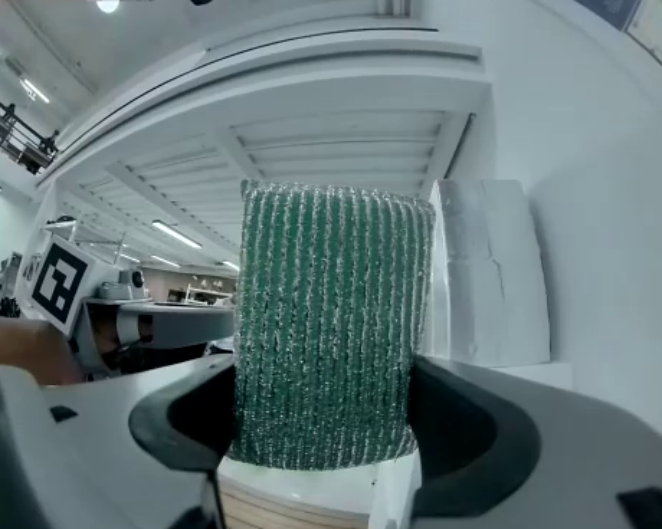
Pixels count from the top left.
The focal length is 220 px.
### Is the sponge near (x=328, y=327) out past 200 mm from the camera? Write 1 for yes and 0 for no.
0

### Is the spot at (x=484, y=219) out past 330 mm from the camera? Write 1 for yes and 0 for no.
1

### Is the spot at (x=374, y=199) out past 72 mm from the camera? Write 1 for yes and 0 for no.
1

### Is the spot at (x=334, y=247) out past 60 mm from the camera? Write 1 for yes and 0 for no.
1

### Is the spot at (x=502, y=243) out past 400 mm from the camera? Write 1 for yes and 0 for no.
1

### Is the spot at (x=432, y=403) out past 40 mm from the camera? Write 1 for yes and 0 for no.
1

